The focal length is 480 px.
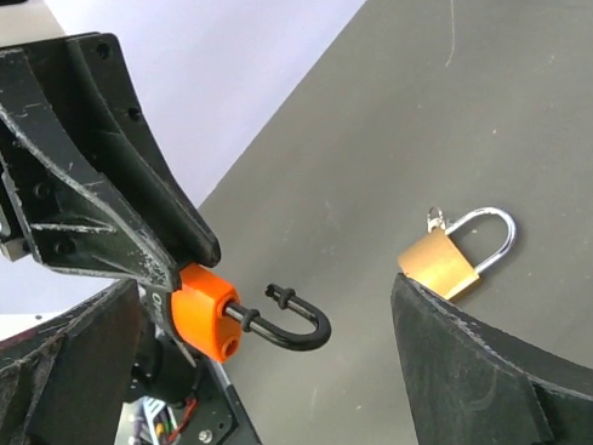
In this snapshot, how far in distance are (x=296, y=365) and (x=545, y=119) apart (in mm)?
331

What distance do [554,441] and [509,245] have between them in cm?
36.0

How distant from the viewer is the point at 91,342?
0.10m

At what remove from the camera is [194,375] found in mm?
540

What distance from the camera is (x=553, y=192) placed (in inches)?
15.67

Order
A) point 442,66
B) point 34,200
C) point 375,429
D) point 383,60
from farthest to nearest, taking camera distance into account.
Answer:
point 383,60 → point 442,66 → point 375,429 → point 34,200

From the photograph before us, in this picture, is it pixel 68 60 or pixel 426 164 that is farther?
pixel 426 164

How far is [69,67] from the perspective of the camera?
219mm

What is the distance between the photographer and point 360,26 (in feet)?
2.30

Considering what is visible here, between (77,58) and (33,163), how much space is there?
0.173 ft

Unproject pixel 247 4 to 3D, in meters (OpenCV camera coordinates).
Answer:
(-0.071, -0.319, 0.691)

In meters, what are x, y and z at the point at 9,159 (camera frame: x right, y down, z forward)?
(-0.126, -0.028, 0.202)

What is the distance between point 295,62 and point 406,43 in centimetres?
20.9

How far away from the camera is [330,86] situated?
677 millimetres

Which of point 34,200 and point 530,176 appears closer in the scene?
point 34,200

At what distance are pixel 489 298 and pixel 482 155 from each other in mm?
146

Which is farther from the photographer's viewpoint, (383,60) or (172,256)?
(383,60)

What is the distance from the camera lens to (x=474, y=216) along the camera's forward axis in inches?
16.96

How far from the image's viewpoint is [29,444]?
79 mm

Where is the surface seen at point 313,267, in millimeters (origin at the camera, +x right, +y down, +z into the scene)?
(18, 50, 532)

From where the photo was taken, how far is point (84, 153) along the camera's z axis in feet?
0.74

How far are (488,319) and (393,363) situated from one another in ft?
0.29

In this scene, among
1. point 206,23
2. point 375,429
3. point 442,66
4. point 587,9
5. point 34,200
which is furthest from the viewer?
point 206,23
